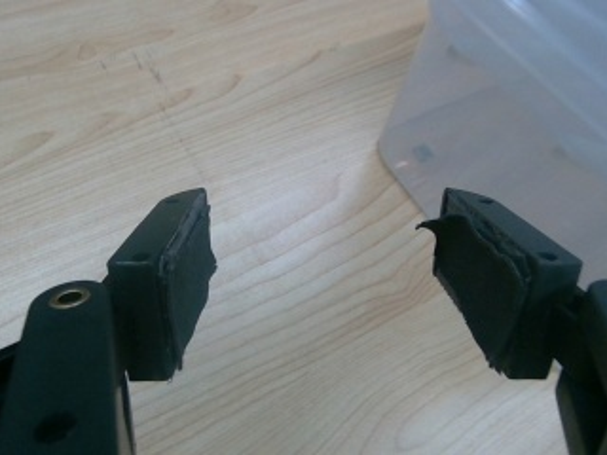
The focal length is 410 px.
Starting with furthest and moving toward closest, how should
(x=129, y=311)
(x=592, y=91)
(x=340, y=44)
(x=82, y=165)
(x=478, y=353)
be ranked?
(x=340, y=44)
(x=82, y=165)
(x=478, y=353)
(x=592, y=91)
(x=129, y=311)

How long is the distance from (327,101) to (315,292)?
5.17 inches

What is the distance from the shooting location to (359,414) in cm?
17.7

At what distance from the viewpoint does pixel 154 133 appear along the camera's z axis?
0.236m

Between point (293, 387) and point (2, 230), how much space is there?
15.8 cm

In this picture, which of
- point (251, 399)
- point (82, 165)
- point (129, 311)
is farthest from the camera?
point (82, 165)

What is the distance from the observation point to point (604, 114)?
5.20 inches

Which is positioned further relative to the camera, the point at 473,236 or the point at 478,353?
the point at 478,353

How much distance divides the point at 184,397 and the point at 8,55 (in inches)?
9.27

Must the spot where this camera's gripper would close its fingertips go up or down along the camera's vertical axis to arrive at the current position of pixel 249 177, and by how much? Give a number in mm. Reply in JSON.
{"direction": "up", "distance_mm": 23}

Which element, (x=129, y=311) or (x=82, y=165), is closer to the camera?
(x=129, y=311)

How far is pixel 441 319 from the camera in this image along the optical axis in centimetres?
20.4

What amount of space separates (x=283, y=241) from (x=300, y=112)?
92 mm

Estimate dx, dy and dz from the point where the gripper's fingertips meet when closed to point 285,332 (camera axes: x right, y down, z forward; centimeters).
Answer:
(-1.1, 5.3, 8.2)

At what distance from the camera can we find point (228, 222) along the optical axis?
214 millimetres

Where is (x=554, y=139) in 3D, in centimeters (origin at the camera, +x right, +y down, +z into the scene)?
(9.1, -3.2, 14.9)

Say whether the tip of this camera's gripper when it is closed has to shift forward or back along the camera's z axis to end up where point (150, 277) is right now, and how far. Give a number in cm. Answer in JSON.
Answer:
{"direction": "back", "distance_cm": 3.4}

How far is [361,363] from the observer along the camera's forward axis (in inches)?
7.39

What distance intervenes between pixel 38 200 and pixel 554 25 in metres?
0.235

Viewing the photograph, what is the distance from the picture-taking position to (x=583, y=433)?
2.53 inches

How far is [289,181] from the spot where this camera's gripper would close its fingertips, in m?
0.127

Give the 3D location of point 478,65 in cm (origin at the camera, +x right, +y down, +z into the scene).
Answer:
(6.8, -6.3, 16.0)

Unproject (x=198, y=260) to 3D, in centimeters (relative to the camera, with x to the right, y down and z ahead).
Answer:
(-2.5, 0.8, 9.6)

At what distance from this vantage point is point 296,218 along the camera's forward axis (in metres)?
0.220

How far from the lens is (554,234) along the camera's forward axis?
16.8cm

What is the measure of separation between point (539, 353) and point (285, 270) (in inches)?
5.37
